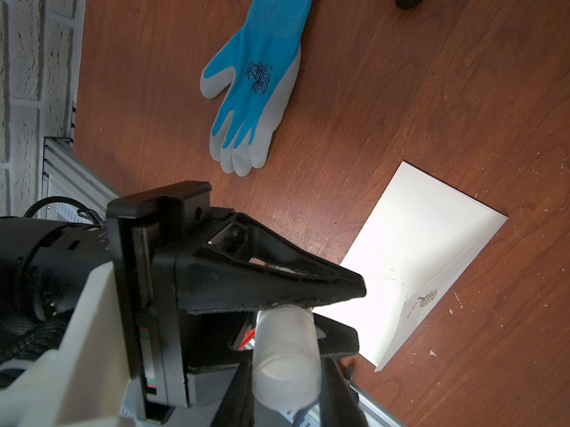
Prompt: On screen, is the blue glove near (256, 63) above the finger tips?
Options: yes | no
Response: yes

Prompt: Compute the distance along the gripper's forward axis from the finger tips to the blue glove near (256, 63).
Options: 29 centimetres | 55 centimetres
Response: 29 centimetres

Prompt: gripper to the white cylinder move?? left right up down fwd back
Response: 0 centimetres right, then 1 centimetre up, then 1 centimetre back

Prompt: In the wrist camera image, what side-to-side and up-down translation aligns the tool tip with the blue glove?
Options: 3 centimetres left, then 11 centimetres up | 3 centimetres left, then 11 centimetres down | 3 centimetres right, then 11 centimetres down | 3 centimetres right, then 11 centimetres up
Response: 3 centimetres left, then 11 centimetres up

